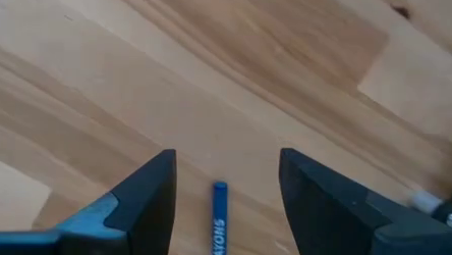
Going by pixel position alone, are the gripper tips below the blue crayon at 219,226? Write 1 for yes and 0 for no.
0
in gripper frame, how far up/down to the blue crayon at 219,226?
7.7 cm down
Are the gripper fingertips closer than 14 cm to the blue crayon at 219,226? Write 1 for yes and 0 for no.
1
